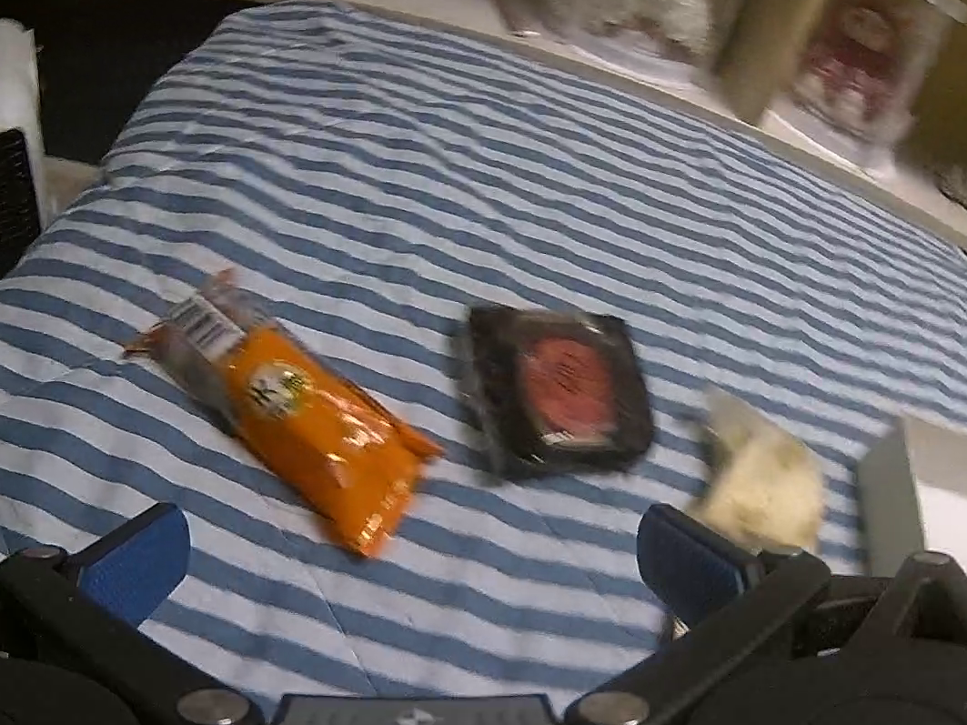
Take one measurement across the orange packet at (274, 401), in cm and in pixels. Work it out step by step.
True span ≈ 12.0 cm
Endpoints: (167, 315), (405, 507)
Apparent span = sqrt((405 - 167)^2 + (507 - 315)^2) = 306 px
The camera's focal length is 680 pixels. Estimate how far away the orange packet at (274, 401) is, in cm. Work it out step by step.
Distance from the camera = focal length * true span / apparent span = 680 * 12.0 / 306 = 26.7 cm
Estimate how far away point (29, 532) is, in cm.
20.5
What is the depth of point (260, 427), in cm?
24.7
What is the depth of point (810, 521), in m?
0.284
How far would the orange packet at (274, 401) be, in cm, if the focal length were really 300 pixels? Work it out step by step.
Distance from the camera = focal length * true span / apparent span = 300 * 12.0 / 306 = 11.8 cm
